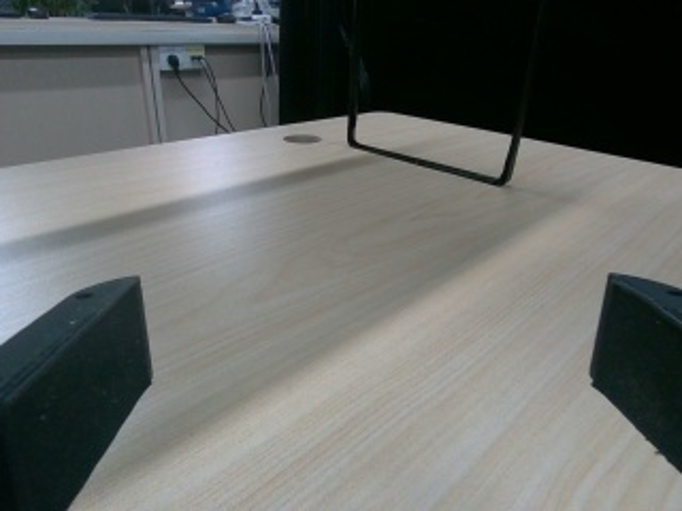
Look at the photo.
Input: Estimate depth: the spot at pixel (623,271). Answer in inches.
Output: 11.7in
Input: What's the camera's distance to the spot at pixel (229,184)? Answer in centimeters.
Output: 42.1cm
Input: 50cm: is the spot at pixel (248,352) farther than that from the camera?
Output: no
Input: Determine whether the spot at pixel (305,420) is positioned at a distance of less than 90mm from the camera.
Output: no
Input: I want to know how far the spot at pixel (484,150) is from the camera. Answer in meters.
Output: 0.568m
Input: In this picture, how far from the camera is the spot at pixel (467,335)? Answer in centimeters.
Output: 22.9cm
